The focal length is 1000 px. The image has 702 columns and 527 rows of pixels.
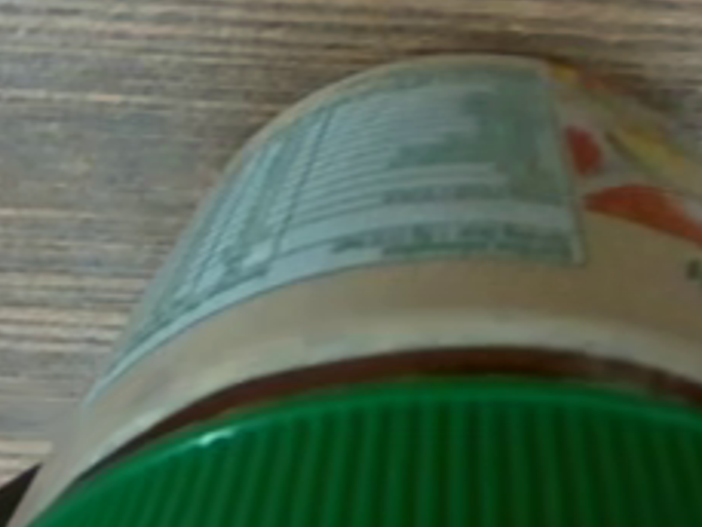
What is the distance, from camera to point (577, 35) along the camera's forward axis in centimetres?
10.3

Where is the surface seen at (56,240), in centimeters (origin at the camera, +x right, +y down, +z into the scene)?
(-3.4, -0.3, 12.3)

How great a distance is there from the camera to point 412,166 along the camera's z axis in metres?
0.077

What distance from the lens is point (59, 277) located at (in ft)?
0.410

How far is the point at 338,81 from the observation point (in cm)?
10.8

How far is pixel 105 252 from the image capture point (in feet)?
0.402

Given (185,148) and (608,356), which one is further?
(185,148)

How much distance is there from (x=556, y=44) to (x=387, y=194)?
4.0 centimetres

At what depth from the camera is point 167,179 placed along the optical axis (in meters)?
0.117

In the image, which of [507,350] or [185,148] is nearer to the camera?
[507,350]

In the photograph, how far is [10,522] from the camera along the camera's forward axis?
77mm

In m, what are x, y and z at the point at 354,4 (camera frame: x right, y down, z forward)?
(0.000, -0.028, 0.104)

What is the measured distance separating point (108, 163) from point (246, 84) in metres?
0.019

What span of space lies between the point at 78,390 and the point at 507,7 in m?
0.072

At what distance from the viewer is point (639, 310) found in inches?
2.42

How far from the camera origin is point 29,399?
0.134 m

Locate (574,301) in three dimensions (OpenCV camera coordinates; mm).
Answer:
(14, 2, 61)
